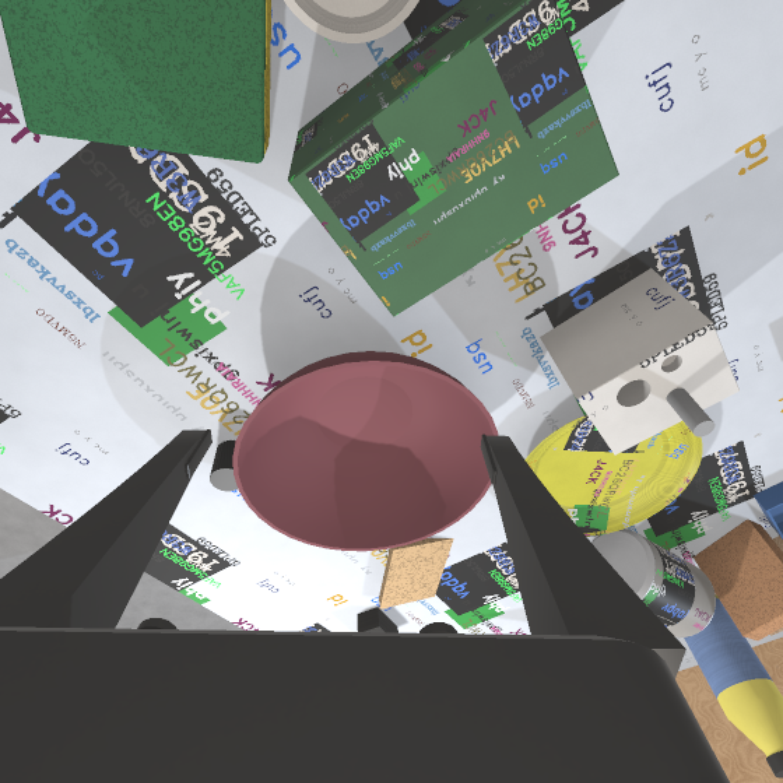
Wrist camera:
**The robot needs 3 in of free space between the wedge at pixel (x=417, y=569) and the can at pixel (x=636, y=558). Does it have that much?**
yes

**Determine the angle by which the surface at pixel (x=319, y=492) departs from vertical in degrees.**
37

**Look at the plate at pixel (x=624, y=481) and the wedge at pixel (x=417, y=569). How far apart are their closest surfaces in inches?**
3

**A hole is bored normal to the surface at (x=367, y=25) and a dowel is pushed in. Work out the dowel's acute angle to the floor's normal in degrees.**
60

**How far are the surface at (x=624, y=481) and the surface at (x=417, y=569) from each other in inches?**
8

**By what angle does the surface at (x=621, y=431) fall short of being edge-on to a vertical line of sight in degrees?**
90

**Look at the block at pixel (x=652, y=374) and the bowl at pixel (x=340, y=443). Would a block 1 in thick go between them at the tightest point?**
yes

